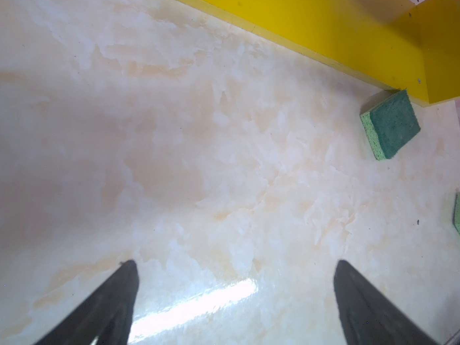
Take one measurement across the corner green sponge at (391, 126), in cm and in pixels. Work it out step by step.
Real size ≈ 7.0 cm
Opposite edges: (382, 101), (399, 148)
Size in pixels = √((399 − 382)² + (148 − 101)²) = 50 px
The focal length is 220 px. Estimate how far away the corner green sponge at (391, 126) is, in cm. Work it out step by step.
Distance from the camera = focal length × real size ÷ size in pixels = 220 × 7.0 ÷ 50 = 30.8 cm
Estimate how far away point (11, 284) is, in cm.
13.4
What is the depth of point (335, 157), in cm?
28.8
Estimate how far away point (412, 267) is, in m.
0.331
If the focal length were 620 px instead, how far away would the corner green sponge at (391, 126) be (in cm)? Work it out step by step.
Distance from the camera = focal length × real size ÷ size in pixels = 620 × 7.0 ÷ 50 = 86.8 cm
